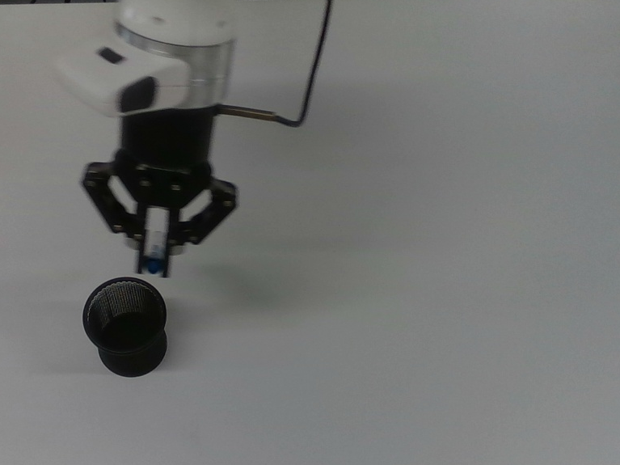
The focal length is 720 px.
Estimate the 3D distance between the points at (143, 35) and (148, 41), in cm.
0.5
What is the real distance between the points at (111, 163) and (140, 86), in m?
0.114
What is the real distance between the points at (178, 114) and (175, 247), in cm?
14.1
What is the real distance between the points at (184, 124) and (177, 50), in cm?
6.0
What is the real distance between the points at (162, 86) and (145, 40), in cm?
3.2
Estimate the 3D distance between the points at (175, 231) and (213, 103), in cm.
11.7
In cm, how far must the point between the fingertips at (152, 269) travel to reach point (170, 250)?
3.4
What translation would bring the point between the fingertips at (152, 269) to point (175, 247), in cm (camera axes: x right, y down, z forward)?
2.3, -1.9, -2.4
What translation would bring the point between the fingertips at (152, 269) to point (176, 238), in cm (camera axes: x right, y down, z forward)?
2.5, -2.7, -3.6
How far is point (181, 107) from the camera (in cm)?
55.0
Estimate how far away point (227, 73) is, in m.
0.531
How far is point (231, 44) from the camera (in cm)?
51.5
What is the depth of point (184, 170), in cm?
58.6
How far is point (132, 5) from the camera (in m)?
0.492
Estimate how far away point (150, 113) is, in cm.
53.0
